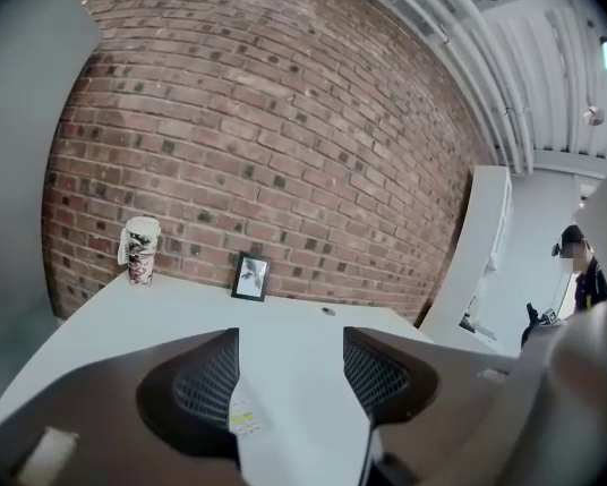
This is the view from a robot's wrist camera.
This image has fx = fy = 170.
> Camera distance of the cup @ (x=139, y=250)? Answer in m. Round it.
0.33 meters.
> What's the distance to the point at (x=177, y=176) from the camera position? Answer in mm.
414 millimeters.
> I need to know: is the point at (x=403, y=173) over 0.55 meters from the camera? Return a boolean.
True
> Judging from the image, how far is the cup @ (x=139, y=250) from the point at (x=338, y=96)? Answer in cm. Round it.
81 centimeters.
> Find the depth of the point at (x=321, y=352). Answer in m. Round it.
0.40 meters.
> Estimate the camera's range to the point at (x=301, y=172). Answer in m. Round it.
0.56 meters.
